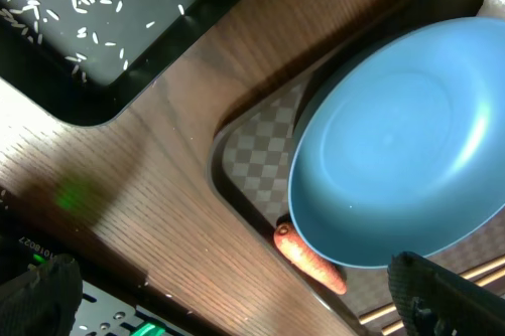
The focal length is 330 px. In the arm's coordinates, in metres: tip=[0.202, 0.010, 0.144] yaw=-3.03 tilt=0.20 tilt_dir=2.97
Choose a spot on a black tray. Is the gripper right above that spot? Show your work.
Black tray: at (31, 65)
Where the gripper would land: (188, 97)
Error right in the image ≈ -0.088 m
Error up in the image ≈ 0.029 m
Image right, in the arm's axes = (cos(yaw), sin(yaw)) = (cos(-3.03), sin(-3.03)) = (-0.994, -0.111)
Image up, in the arm's axes = (-sin(yaw), cos(yaw)) = (0.111, -0.994)
Move = error right × image right + error up × image up = -0.088 × (-0.994, -0.111) + 0.029 × (0.111, -0.994) = (0.091, -0.019) m
Goal = tip + move = (0.202, 0.010) + (0.091, -0.019) = (0.293, -0.009) m
Distance to move = √(0.091² + (-0.019)²) = 0.093 m
Lined up (within 0.02 m)? 0.093 ≥ 0.02, so no
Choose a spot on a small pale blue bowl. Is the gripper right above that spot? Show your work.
Small pale blue bowl: at (423, 144)
Where the gripper would land: (188, 97)
Error right in the image ≈ 0.195 m
Error up in the image ≈ -0.048 m
Image right, in the arm's axes = (cos(yaw), sin(yaw)) = (cos(-3.03), sin(-3.03)) = (-0.994, -0.111)
Image up, in the arm's axes = (-sin(yaw), cos(yaw)) = (0.111, -0.994)
Move = error right × image right + error up × image up = 0.195 × (-0.994, -0.111) + (-0.048) × (0.111, -0.994) = (-0.199, 0.026) m
Goal = tip + move = (0.202, 0.010) + (-0.199, 0.026) = (0.003, 0.036) m
Distance to move = √((-0.199)² + 0.026²) = 0.201 m
Lined up (within 0.02 m)? 0.201 ≥ 0.02, so no
